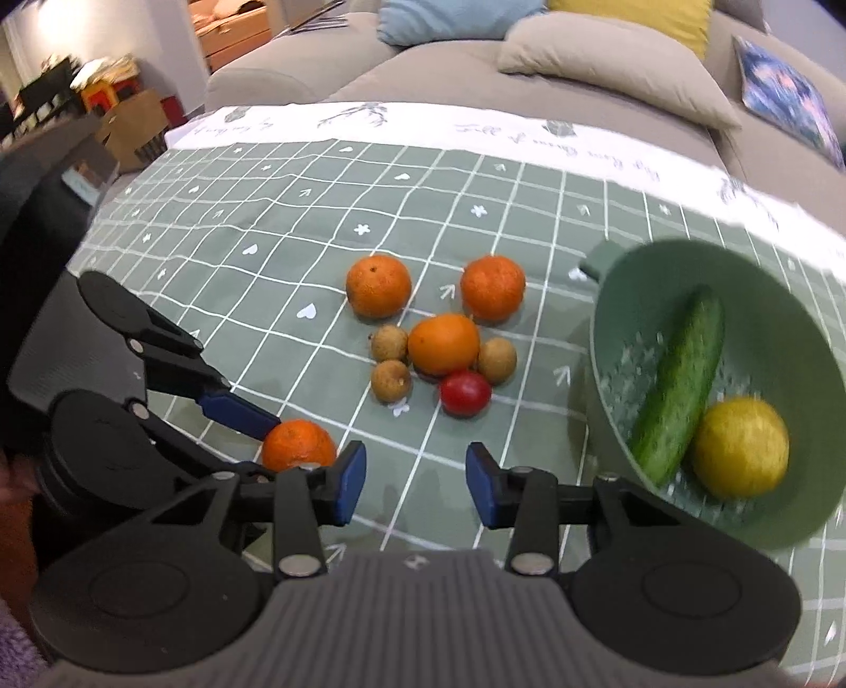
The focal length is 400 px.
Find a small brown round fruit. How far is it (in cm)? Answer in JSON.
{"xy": [392, 376], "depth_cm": 23.8}
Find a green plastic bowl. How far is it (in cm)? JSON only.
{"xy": [638, 273], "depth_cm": 21.2}
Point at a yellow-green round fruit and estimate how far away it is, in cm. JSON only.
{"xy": [741, 443], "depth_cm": 15.7}
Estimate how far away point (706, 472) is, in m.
0.176
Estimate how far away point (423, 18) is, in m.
0.719
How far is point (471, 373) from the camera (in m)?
0.235
